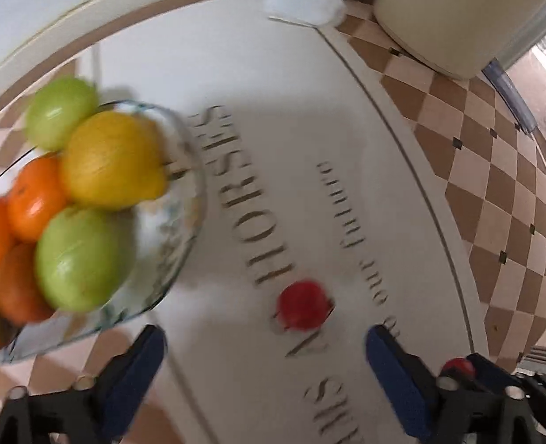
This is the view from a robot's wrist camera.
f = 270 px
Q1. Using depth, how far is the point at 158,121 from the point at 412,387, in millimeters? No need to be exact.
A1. 198

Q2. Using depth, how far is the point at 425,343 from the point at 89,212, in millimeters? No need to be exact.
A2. 245

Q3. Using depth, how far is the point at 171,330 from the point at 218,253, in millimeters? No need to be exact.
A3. 61

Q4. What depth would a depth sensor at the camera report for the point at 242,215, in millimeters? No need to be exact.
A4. 181

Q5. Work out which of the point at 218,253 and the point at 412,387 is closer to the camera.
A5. point at 412,387

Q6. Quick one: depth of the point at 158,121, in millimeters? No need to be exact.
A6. 164

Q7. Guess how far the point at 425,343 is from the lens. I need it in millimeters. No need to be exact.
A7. 172

